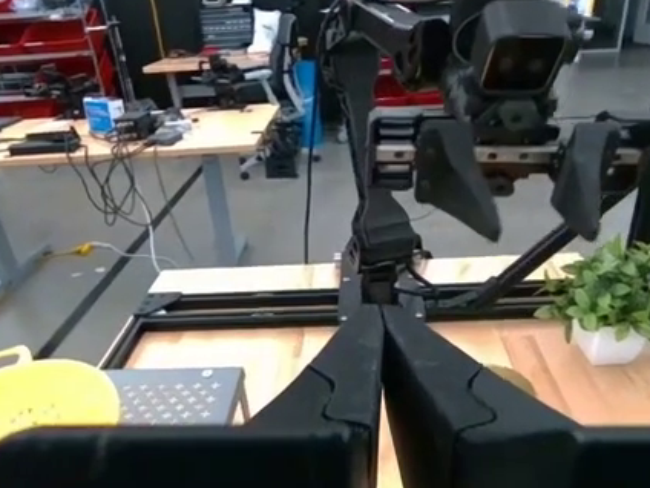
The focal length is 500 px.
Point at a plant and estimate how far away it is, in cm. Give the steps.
Location: (613, 293)
Opposite edges: (622, 240), (622, 339)
Size in the image = 339 − 240 = 99 px
Physical size ≈ 11.5 cm
Depth = focal length × physical size ÷ size in the image = 500 × 11.5 ÷ 99 = 58.1 cm
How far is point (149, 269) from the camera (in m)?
2.670
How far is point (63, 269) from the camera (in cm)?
272.9
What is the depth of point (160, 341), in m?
0.731
